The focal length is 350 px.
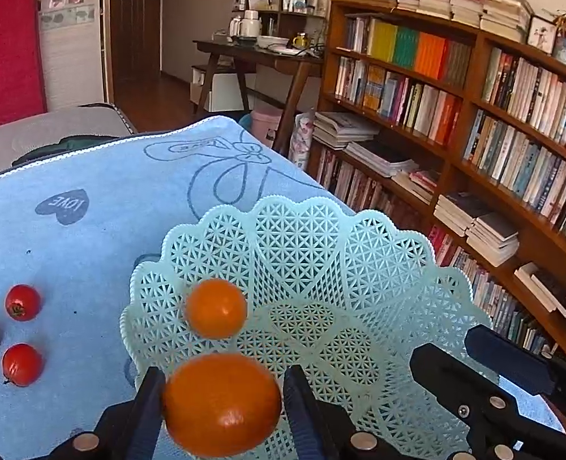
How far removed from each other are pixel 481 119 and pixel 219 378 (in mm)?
1371

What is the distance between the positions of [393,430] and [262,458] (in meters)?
0.079

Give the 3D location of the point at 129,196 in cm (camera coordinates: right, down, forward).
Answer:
(-15.9, -4.0, 34.3)

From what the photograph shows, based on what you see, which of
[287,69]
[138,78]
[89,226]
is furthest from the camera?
[138,78]

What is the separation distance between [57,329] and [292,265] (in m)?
0.183

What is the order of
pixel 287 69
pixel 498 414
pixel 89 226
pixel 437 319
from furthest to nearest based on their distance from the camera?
pixel 287 69 > pixel 89 226 > pixel 437 319 > pixel 498 414

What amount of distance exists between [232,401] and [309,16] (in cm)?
230.6

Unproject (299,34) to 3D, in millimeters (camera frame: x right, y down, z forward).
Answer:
(157, -1283, 2025)

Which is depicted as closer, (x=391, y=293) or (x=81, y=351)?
(x=81, y=351)

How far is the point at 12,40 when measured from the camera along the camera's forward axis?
5.879ft

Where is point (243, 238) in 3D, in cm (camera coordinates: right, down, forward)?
(-2.9, 0.6, 25.6)

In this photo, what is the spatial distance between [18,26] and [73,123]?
139.9 centimetres

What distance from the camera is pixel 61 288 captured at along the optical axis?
0.231 metres

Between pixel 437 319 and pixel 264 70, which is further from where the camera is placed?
pixel 264 70

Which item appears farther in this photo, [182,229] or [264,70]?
[264,70]

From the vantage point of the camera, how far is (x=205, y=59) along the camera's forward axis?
344.4 cm

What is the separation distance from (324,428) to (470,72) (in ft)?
4.470

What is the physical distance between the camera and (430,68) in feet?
4.132

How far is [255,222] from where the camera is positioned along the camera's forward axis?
261mm

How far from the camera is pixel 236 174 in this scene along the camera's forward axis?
407mm

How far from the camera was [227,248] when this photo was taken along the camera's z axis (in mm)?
248

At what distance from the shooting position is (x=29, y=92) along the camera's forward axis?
6.880 ft

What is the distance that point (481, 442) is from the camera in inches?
3.32
